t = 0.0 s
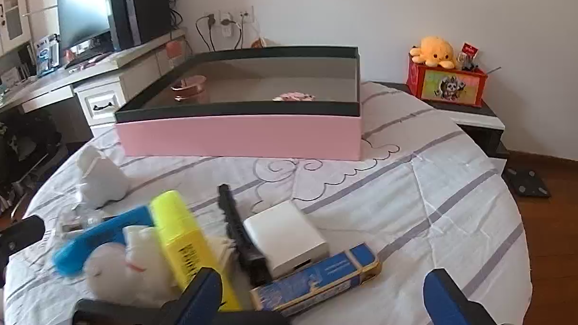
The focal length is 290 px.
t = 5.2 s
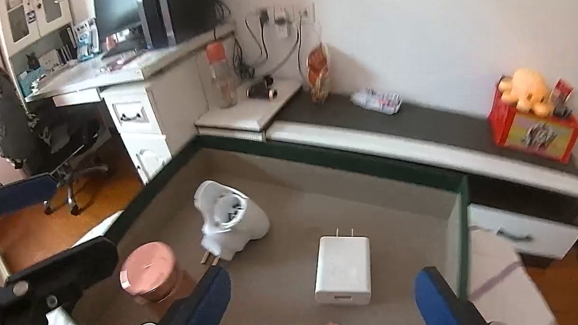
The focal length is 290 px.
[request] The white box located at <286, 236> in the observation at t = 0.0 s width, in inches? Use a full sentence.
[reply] To fit around the white box located at <286, 236> in the observation at t = 0.0 s, the fingers should spread 1.5 inches.
